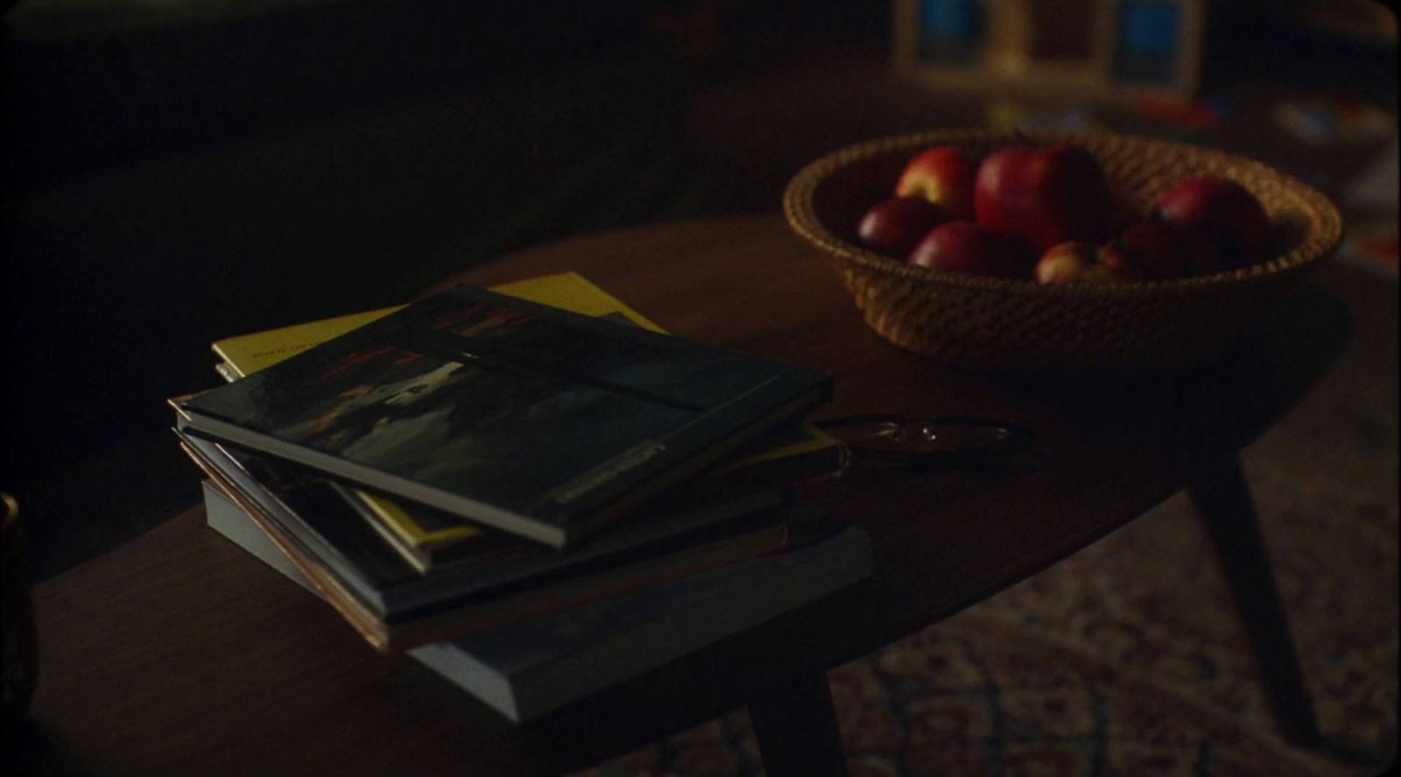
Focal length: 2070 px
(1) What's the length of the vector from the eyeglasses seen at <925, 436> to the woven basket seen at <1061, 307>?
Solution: Around 0.4ft
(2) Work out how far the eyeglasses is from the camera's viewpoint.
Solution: Around 4.0ft
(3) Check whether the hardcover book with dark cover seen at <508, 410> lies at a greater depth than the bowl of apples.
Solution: No
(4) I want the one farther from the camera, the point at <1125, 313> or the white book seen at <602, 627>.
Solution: The point at <1125, 313>
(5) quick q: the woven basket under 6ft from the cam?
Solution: Yes
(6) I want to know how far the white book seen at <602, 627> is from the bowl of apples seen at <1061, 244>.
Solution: Around 1.6ft
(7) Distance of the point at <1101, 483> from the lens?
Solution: Around 3.9ft
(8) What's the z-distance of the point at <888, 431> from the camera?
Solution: Around 4.0ft
